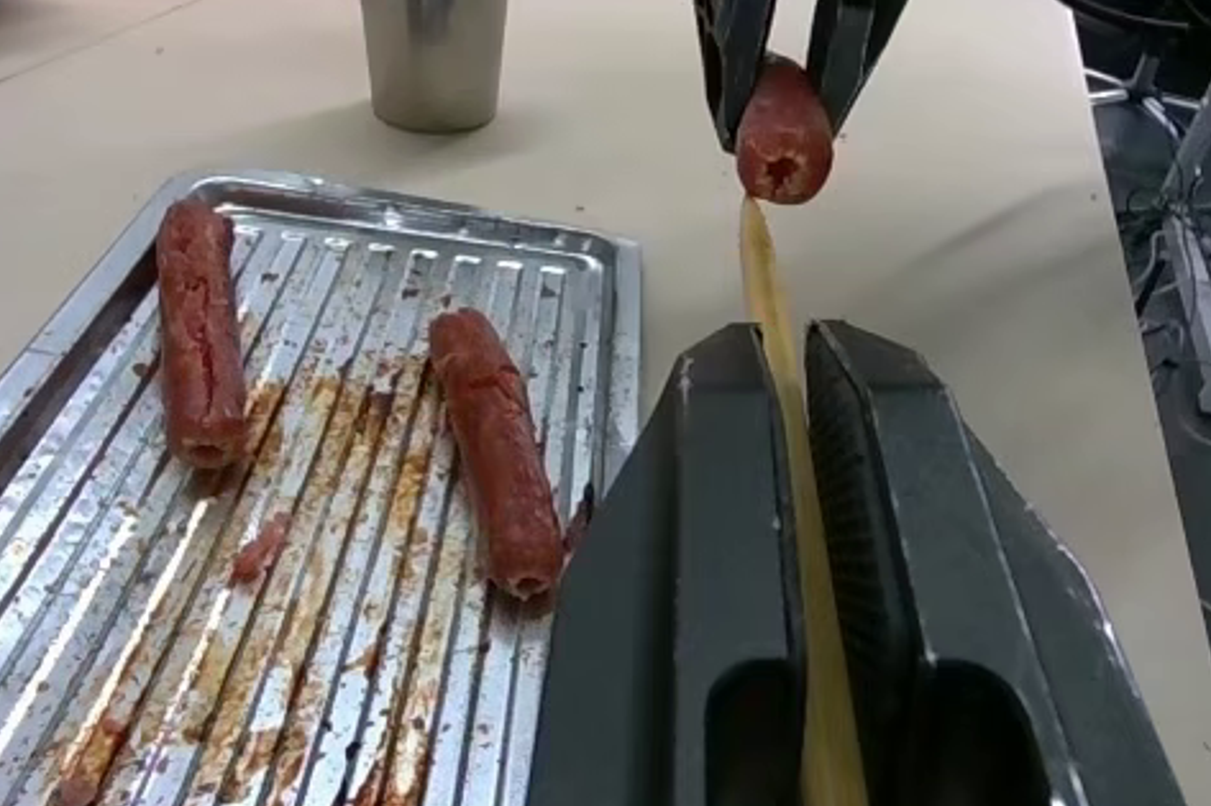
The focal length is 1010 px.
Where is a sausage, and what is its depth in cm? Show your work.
Position in the image: (490, 413)
Endpoints: (463, 461), (535, 442)
Apparent span = √((535 - 463)² + (461 - 442)²) = 74 px
Real span ≈ 1.6 cm
Distance from the camera = focal length × real span / apparent span = 1010 × 1.6 / 74 = 21.8 cm
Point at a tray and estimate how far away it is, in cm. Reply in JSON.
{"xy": [308, 733], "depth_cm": 18.2}
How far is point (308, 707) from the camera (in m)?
0.186
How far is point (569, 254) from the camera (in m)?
0.321
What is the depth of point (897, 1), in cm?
20.0
